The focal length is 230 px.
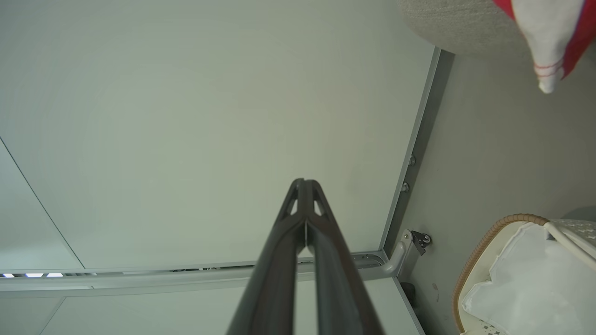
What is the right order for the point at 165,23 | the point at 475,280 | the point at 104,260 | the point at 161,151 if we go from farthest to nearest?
the point at 104,260 → the point at 161,151 → the point at 165,23 → the point at 475,280

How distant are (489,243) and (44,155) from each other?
1.047 metres

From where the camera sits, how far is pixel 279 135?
65.2 centimetres

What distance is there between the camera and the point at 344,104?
627 millimetres

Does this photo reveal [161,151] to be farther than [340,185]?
No

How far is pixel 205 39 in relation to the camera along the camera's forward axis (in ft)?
1.704

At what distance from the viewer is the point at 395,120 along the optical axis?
0.666m

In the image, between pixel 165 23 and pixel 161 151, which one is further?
pixel 161 151

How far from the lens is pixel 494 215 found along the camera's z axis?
505 mm

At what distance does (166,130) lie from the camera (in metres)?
0.604

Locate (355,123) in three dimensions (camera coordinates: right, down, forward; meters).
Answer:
(0.168, -0.127, 0.657)

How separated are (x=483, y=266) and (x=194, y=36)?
74.9 centimetres

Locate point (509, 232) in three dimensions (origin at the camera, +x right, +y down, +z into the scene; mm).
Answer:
(336, 104, 348)

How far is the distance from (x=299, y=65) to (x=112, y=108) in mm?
482

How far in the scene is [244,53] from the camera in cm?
54.4

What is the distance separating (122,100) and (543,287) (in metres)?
0.938

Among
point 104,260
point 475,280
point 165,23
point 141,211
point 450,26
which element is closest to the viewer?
point 450,26

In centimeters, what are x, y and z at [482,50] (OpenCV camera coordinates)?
(18.8, -11.9, 22.3)

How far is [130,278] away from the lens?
0.778 metres

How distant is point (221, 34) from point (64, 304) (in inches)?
38.05

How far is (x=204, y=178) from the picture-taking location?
2.259ft

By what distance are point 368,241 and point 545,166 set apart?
2.035 ft

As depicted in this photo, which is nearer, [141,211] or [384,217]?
[141,211]
